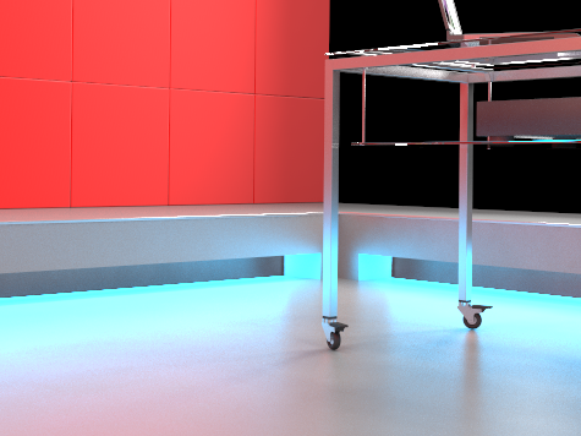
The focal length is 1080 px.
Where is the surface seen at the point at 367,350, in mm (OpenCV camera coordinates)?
(176, 306, 2558)

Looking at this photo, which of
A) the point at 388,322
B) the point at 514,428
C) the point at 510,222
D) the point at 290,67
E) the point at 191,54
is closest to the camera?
the point at 514,428

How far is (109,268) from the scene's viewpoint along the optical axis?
3.66 m

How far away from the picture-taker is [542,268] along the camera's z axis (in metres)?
3.58

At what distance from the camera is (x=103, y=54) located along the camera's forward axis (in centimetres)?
432

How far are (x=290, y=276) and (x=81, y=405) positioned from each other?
7.73ft

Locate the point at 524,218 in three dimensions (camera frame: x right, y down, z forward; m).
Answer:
(0.81, 0.00, 3.90)

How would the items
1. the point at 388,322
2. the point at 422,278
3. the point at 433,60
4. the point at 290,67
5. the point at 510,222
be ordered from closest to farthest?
the point at 433,60
the point at 388,322
the point at 510,222
the point at 422,278
the point at 290,67

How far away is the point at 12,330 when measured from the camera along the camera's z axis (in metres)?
2.73

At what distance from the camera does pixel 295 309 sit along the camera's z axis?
10.7 ft

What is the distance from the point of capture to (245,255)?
3.84 meters

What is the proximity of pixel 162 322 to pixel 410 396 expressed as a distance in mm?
1024

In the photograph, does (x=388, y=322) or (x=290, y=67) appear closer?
(x=388, y=322)

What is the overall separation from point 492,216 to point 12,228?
70.8 inches

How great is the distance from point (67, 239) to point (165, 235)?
39cm

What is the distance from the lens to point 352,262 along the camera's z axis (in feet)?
13.6

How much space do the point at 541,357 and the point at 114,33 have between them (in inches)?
97.1

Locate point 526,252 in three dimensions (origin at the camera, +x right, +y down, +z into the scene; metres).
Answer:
(0.76, 0.11, 3.61)

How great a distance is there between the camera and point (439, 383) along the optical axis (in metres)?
2.19

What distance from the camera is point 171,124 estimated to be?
460 centimetres

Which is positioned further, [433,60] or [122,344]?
[122,344]

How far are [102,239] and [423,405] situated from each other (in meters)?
1.65

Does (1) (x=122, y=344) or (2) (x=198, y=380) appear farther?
(1) (x=122, y=344)
